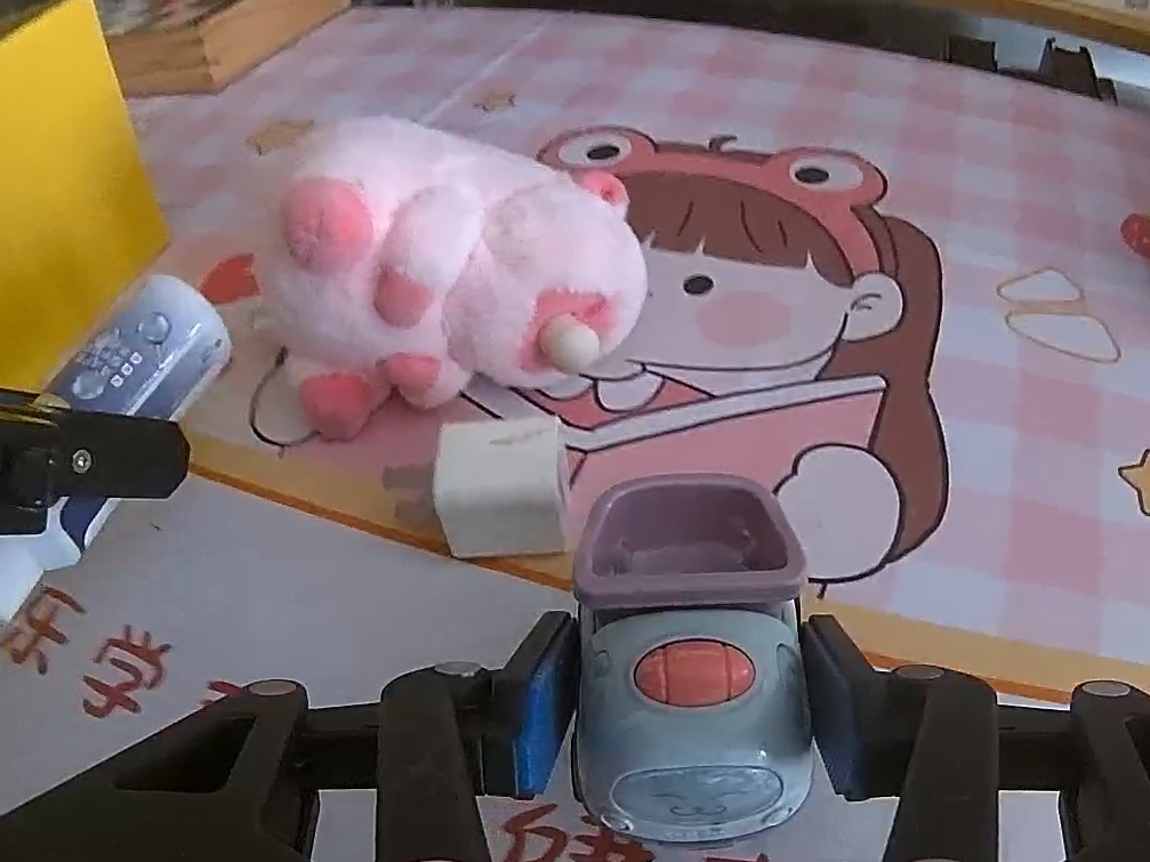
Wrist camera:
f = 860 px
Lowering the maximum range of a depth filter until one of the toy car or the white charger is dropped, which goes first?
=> the white charger
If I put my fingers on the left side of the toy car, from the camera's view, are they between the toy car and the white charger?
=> yes
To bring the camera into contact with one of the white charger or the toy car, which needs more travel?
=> the white charger
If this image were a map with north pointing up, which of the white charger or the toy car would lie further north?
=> the white charger
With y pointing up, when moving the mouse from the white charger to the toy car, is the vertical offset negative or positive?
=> negative
